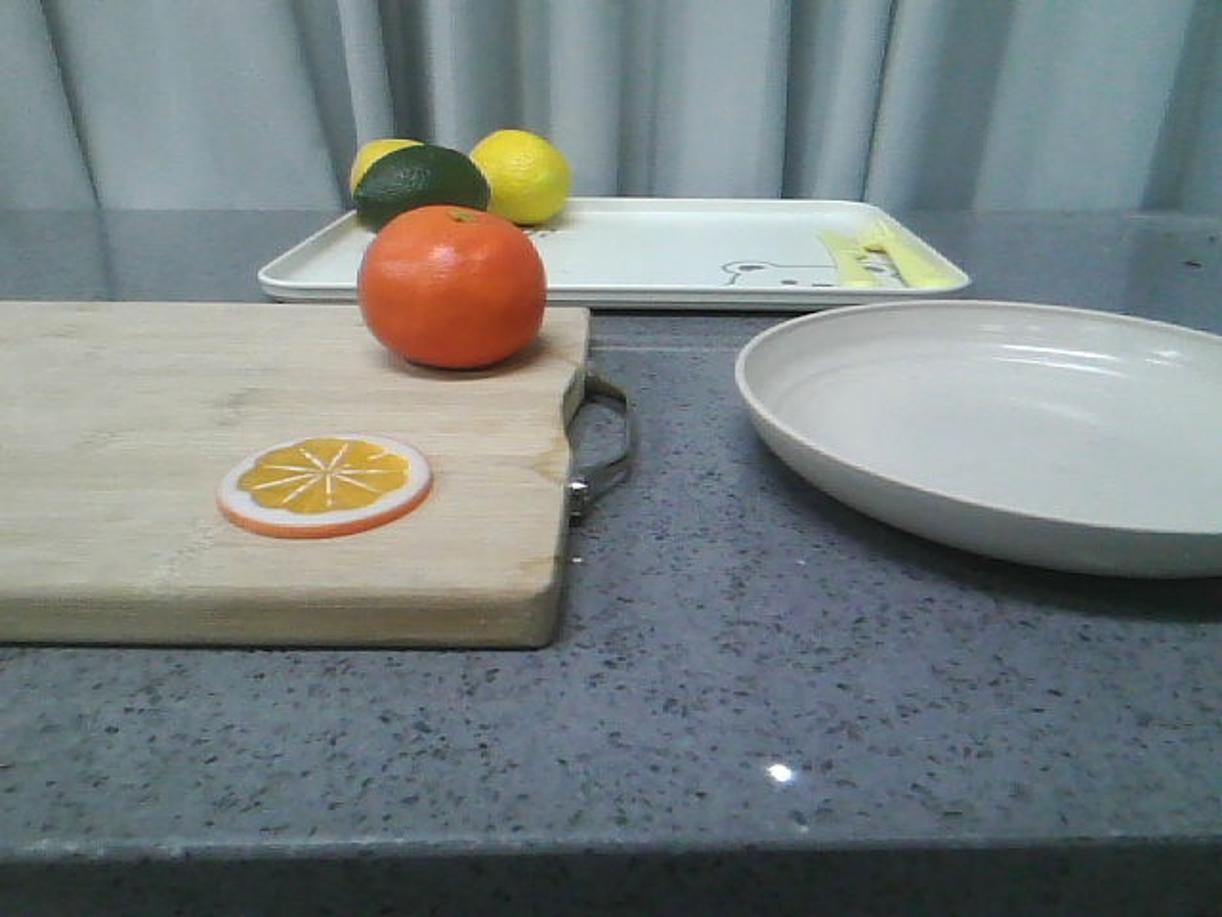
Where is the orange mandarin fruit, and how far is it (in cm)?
(445, 287), 32.8 cm
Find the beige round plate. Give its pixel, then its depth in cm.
(1129, 407), 35.4 cm
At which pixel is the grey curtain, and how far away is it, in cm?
(911, 107), 73.5 cm
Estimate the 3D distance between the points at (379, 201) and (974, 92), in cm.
51.3
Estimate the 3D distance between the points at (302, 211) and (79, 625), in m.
0.59
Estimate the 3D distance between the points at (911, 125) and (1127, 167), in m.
0.18
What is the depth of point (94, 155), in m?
0.75
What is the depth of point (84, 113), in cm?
74.3
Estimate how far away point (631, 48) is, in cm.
78.9
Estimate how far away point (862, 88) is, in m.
0.73
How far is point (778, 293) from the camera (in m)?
0.47
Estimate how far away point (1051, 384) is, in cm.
37.5
